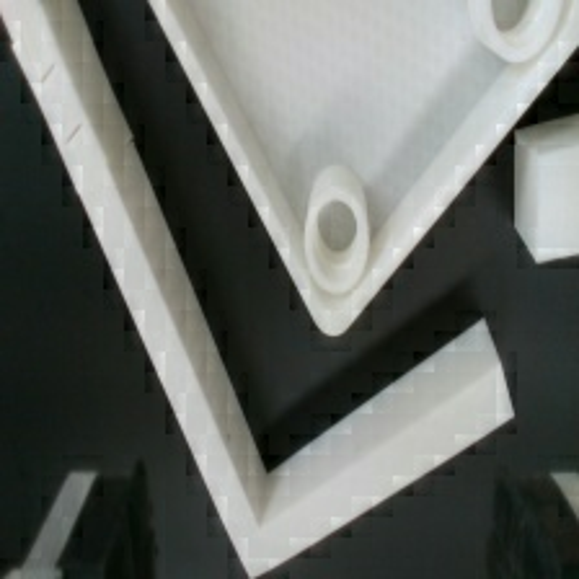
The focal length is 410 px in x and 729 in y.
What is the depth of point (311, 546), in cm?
29.7
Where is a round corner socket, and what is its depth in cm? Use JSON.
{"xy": [337, 272], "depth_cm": 22.1}
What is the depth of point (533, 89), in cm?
18.3
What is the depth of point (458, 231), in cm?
23.1
